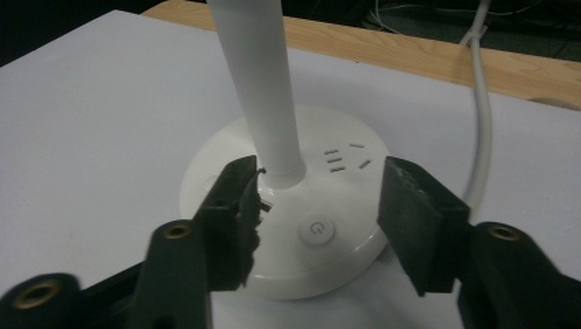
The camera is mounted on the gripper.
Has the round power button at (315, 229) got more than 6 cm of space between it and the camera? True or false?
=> true
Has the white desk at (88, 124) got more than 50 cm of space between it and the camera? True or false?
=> false
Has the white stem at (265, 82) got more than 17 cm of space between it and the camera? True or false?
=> false
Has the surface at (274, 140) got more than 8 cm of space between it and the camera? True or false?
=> true
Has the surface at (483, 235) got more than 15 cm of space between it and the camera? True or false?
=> false
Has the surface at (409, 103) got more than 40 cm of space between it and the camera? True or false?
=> false
